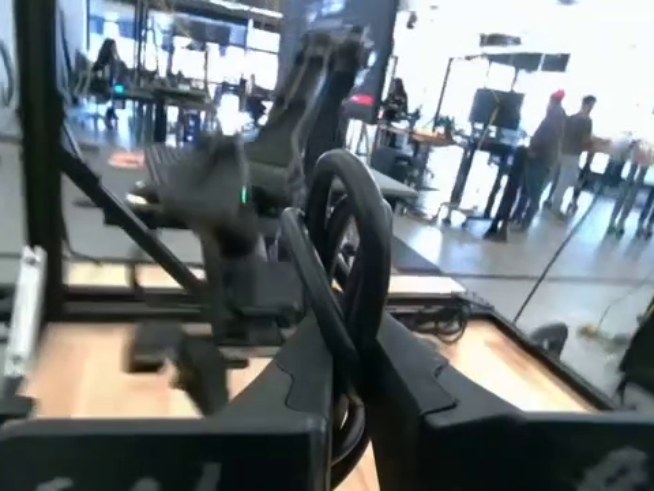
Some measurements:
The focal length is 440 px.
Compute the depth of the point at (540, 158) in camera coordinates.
It's roughly 446.9 centimeters from the lens.

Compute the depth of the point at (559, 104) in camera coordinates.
It's roughly 440.1 centimeters from the lens.

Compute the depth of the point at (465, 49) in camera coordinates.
It's roughly 460.2 centimeters from the lens.

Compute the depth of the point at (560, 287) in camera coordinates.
It's roughly 347.2 centimeters from the lens.

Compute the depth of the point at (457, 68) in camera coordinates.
It's roughly 462.5 centimeters from the lens.

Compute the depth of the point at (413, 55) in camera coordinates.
It's roughly 474.6 centimeters from the lens.

